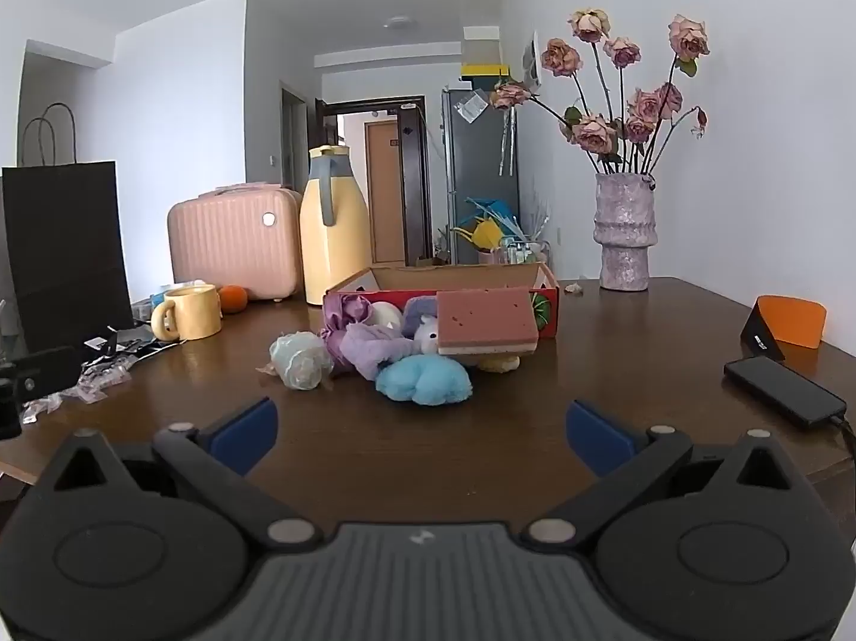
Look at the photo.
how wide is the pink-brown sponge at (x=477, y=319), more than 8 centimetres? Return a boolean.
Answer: true
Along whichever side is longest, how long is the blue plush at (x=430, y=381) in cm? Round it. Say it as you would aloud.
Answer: nine centimetres
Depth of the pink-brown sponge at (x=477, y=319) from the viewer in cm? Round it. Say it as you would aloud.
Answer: forty-five centimetres
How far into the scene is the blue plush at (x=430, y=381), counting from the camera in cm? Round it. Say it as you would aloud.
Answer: forty-one centimetres
